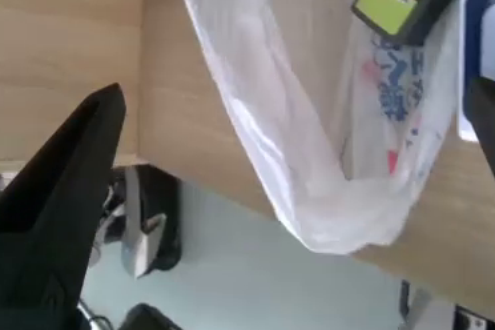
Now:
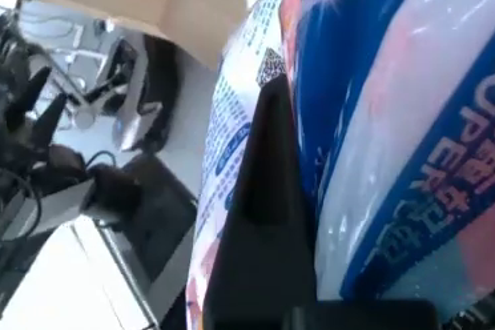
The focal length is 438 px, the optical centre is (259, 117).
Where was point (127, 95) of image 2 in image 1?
[126, 216]
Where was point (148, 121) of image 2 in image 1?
[156, 238]
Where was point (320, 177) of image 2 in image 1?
moved
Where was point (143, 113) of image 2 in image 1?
[148, 231]
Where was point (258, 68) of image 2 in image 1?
out of view
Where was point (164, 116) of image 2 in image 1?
[171, 225]
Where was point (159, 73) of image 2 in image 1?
[153, 185]
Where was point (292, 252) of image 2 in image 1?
moved
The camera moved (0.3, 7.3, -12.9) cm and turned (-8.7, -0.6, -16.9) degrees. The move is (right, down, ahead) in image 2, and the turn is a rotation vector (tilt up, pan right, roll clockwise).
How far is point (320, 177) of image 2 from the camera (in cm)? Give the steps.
Same point in image 1: it moved, so can't triangulate
Depth ≈ 7.8 cm
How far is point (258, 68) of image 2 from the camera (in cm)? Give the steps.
Same point in image 1: out of view, so can't triangulate
Depth ≈ 12.6 cm
